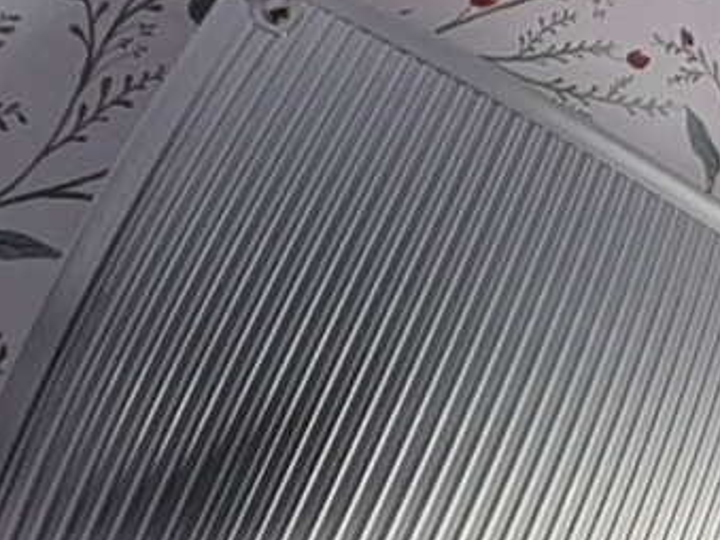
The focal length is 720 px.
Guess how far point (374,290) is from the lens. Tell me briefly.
Its depth is about 0.148 m.
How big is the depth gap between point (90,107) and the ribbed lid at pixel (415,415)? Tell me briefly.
I'd say 0.061 m.
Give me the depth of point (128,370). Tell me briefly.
0.138 m, roughly.
